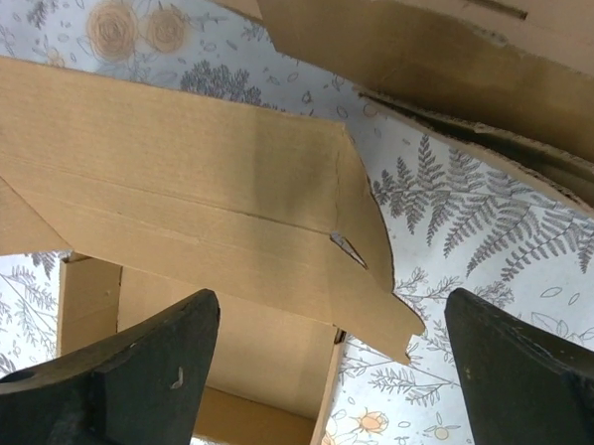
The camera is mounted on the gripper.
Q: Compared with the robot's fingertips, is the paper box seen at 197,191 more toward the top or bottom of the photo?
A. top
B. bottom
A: A
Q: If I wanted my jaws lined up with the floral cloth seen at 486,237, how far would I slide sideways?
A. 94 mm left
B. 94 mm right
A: B
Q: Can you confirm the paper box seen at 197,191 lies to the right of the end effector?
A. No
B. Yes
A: A
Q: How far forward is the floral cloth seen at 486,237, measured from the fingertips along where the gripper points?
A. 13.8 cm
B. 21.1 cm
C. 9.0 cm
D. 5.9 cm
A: C
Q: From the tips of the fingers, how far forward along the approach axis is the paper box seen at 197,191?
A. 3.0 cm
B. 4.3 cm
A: B
